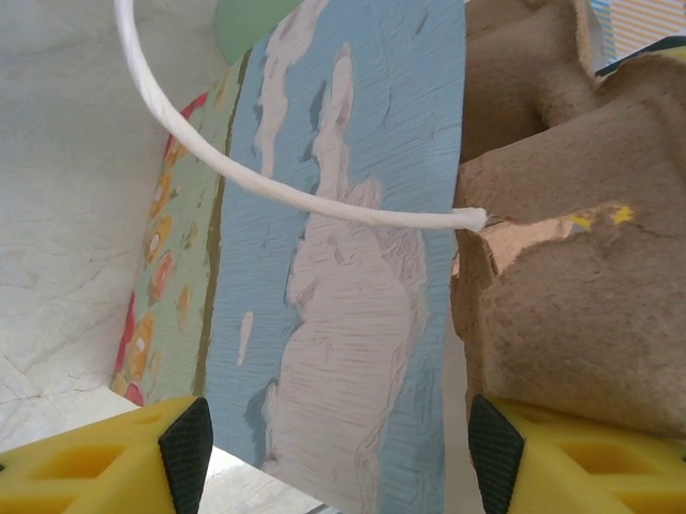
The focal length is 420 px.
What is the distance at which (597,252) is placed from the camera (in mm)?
76

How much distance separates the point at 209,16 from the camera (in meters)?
0.365

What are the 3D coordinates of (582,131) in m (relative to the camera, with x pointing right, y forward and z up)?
(0.052, 0.088, 0.027)

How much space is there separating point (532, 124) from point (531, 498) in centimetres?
9.6

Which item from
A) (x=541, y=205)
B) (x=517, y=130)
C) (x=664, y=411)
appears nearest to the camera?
(x=664, y=411)

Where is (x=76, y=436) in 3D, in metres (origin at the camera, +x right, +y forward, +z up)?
(-0.044, 0.071, -0.030)

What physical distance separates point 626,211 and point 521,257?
2.0 cm

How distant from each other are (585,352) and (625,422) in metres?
0.012

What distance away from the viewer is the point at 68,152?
281mm

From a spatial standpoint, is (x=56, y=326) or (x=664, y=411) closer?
(x=664, y=411)

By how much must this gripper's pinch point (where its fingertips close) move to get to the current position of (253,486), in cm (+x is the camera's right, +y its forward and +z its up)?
(-7.0, 25.2, -15.3)

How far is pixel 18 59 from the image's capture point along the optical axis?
0.268m

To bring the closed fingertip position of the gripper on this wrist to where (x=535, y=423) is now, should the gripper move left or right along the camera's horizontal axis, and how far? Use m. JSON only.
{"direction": "right", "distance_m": 0.034}

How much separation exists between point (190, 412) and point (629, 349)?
7.9 cm

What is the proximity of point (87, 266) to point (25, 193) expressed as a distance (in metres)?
0.058

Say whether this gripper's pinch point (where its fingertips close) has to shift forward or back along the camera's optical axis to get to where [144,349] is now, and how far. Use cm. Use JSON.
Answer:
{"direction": "forward", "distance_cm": 14.9}

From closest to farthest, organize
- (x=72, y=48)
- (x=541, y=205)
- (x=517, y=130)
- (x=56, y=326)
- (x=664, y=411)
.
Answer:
(x=664, y=411) < (x=541, y=205) < (x=517, y=130) < (x=56, y=326) < (x=72, y=48)

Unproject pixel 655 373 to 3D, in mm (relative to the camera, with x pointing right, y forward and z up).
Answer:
(50, 65, -18)

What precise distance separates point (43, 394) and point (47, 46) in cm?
22.8

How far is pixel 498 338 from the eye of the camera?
8.2cm

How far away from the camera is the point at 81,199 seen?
28.4cm

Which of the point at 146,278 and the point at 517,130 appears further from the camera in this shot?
the point at 146,278

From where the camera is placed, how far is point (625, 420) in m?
0.069

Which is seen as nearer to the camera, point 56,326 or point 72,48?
point 56,326

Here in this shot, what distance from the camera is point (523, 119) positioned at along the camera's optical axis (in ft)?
0.398

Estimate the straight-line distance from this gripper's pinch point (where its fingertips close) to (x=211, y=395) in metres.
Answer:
0.082

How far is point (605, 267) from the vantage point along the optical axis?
0.074 m
